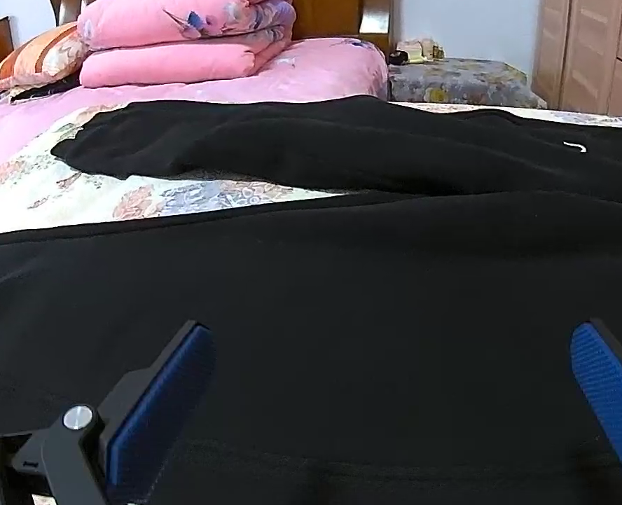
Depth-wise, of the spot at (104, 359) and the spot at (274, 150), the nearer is the spot at (104, 359).
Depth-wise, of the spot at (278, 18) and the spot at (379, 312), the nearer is the spot at (379, 312).
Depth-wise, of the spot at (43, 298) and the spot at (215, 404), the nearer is the spot at (215, 404).
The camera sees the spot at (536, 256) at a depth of 24.6 cm.
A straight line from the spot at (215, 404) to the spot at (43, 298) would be 16.6 cm long.
